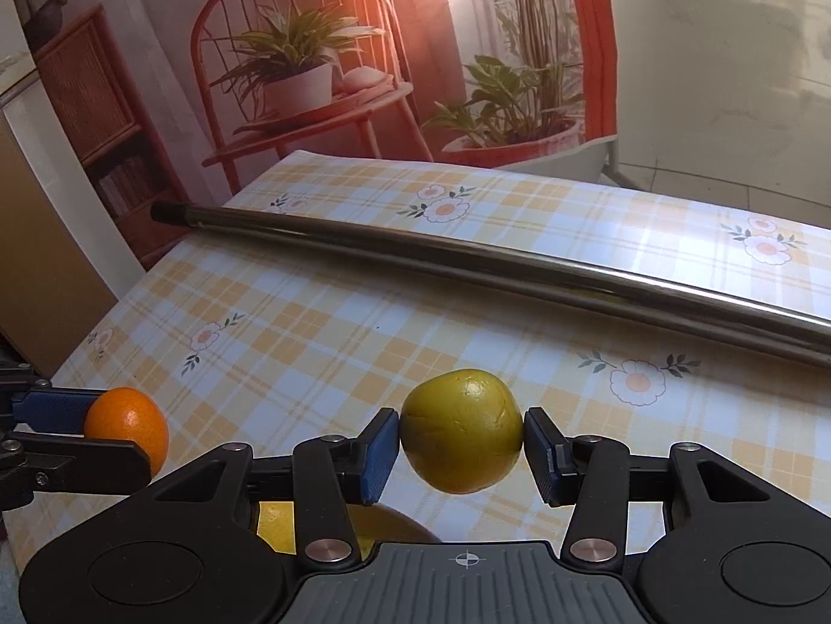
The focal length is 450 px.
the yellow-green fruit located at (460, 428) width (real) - 4 cm
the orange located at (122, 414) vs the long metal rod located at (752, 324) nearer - the orange
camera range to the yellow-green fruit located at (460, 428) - 13 cm
